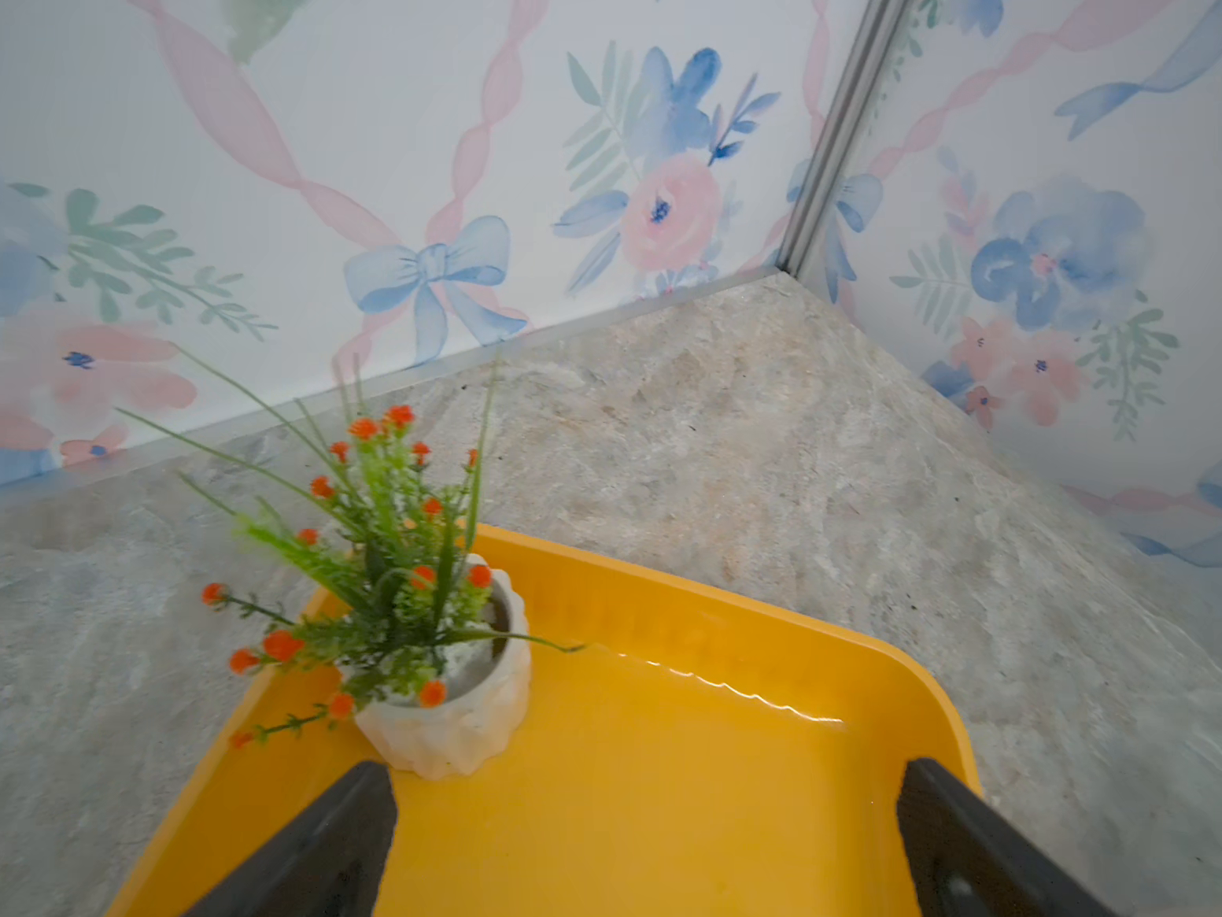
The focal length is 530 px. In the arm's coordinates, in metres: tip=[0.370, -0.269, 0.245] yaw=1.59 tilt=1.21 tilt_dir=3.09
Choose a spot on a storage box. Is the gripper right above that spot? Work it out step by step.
Storage box: pixel (640, 859)
Going straight down, the gripper lands at: (572, 912)
Gap right in the picture ~ 0.033 m
Gap up in the picture ~ 0.021 m
Picture right, in the arm's axes = (cos(yaw), sin(yaw)) = (cos(1.59), sin(1.59)) = (-0.019, 1.000)
Picture up, in the arm's axes = (-sin(yaw), cos(yaw)) = (-1.000, -0.019)
Move = gap right * picture right + gap up * picture up = 0.033 * (-0.019, 1.000) + 0.021 * (-1.000, -0.019) = (-0.022, 0.033) m
New position = tip + move = (0.370, -0.269) + (-0.022, 0.033) = (0.348, -0.236) m
Distance to move = sqrt((-0.022)**2 + 0.033**2) = 0.040 m
Lined up (within 0.02 m)? 0.040 >= 0.02, so no
